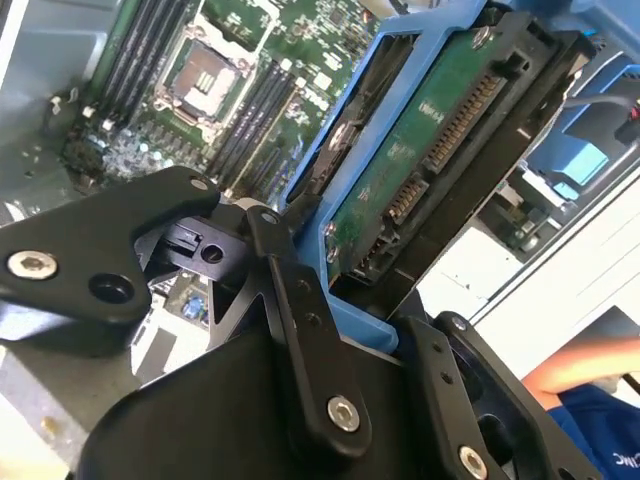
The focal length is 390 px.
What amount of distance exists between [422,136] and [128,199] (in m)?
0.073

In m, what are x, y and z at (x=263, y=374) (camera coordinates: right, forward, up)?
(-0.010, 0.071, -0.024)

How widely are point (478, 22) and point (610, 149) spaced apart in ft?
0.896

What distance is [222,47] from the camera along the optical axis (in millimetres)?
370

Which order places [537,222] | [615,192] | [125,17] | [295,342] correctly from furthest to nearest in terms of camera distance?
[125,17] → [537,222] → [615,192] → [295,342]

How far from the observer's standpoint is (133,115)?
1.323 feet

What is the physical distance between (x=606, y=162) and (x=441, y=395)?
31.0 cm

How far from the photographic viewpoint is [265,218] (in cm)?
11.1

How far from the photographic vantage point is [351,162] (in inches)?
5.20

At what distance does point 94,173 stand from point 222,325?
40.8cm

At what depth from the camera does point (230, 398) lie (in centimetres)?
6.4

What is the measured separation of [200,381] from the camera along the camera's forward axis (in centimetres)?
6.4

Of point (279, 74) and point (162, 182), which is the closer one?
point (162, 182)

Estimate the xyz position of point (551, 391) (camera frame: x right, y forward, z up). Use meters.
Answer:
(0.469, 0.794, -0.301)

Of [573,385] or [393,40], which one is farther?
[573,385]

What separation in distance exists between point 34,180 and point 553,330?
2.198 feet

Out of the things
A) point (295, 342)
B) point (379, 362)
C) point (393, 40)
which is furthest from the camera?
point (393, 40)

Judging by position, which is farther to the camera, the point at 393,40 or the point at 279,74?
the point at 279,74

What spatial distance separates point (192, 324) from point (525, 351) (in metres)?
0.505

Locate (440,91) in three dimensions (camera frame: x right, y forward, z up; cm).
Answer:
(3.2, 10.4, 4.0)

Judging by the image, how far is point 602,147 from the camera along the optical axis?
12.05 inches

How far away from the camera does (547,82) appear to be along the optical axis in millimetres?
90

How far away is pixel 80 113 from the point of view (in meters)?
0.399
